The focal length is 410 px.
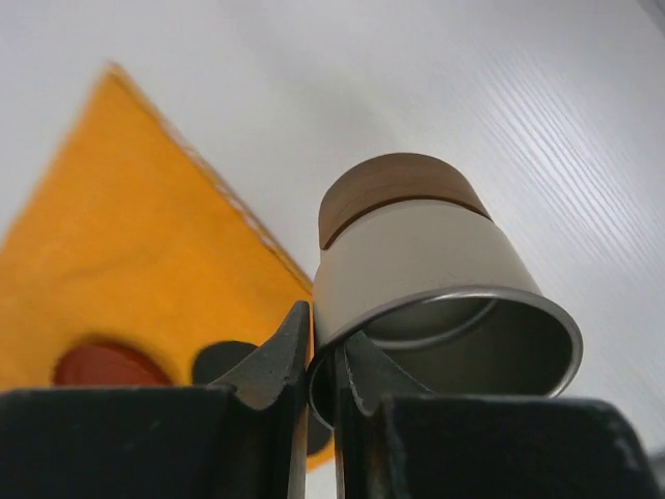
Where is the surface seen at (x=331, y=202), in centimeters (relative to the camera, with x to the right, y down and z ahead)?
(0.0, -1.9, 15.6)

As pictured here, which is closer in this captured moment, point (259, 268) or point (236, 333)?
point (259, 268)

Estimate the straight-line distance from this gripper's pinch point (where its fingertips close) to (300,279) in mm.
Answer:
209

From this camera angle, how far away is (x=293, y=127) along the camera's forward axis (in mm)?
313

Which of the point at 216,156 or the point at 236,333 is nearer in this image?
the point at 216,156

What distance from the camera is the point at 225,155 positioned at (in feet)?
1.094

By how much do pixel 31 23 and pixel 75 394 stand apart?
17.04 inches

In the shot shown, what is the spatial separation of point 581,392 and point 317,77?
326 mm

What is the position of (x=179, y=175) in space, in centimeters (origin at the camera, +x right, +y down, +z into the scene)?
(-13.1, -6.7, 34.7)

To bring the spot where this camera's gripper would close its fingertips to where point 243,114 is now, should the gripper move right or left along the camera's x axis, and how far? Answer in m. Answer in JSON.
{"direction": "left", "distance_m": 0.066}

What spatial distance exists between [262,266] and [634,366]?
0.309m

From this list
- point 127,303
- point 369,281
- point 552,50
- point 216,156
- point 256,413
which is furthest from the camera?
point 127,303

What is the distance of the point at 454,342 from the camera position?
0.532ft

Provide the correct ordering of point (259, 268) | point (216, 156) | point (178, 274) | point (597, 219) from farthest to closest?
point (178, 274) → point (259, 268) → point (216, 156) → point (597, 219)

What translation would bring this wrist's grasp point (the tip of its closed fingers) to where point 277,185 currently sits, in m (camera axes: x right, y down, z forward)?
(-0.041, -0.075, 0.183)

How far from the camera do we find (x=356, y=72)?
28.8 cm

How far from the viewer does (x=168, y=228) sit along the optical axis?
36.8 centimetres

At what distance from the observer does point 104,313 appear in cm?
42.3

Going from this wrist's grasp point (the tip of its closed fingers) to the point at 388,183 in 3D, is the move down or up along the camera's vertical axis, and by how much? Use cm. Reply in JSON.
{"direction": "up", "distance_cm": 4.4}

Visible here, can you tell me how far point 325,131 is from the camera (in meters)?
0.308

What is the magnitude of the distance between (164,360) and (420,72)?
1.201 ft

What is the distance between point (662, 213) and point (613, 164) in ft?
0.156

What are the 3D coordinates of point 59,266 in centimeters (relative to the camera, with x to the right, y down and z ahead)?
(-28.2, 1.4, 41.7)

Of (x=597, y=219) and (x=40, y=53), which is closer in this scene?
(x=597, y=219)

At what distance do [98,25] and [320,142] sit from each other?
0.206 meters

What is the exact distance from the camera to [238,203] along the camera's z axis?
34.5cm

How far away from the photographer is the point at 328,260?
0.133 m
